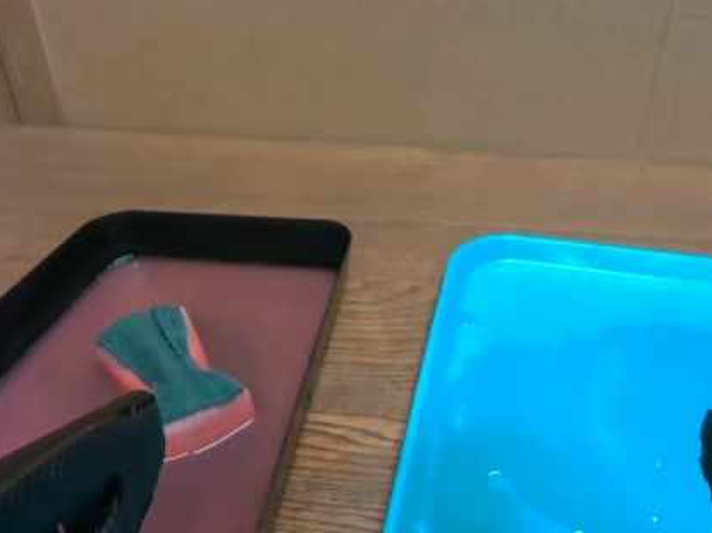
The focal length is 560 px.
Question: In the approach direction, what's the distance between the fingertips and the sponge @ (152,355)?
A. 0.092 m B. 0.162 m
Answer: B. 0.162 m

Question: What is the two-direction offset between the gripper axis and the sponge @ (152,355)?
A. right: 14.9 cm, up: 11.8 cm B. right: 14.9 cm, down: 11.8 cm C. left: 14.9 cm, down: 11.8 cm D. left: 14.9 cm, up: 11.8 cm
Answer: C. left: 14.9 cm, down: 11.8 cm

